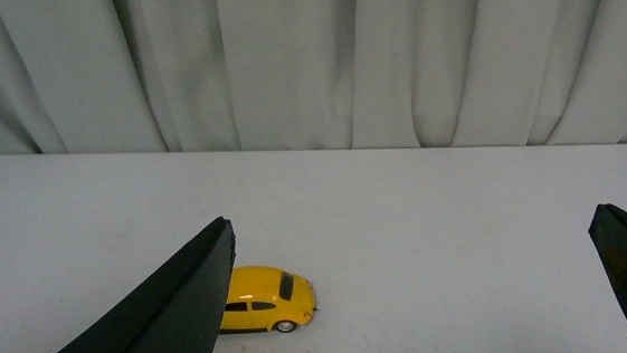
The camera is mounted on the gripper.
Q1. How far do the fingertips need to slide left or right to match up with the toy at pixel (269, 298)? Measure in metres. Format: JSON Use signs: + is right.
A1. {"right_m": -0.077}

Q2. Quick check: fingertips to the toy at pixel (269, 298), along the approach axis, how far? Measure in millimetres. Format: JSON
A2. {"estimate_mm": 154}

